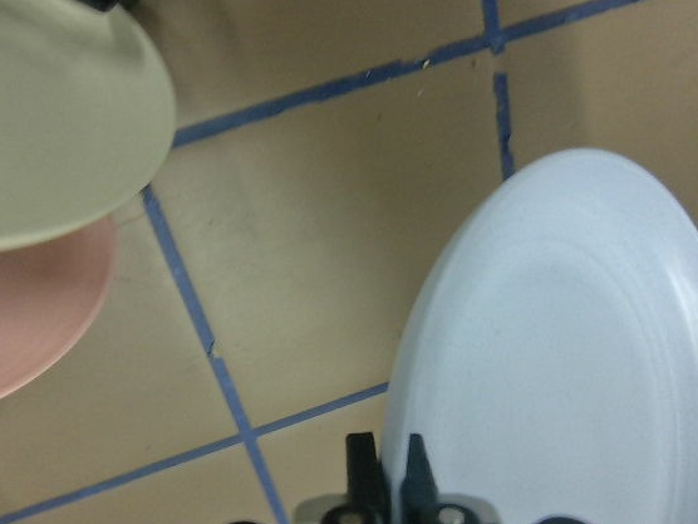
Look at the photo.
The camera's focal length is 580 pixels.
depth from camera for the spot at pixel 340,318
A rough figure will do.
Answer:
The camera is 440 millimeters from the spot at pixel 340,318.
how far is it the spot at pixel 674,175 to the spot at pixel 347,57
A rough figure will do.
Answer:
Best guess: 278 millimeters.
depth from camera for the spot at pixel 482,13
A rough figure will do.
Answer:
Roughly 367 millimeters.
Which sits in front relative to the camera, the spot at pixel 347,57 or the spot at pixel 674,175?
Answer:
The spot at pixel 347,57, by the look of it.
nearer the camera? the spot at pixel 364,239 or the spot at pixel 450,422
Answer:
I'd say the spot at pixel 450,422.
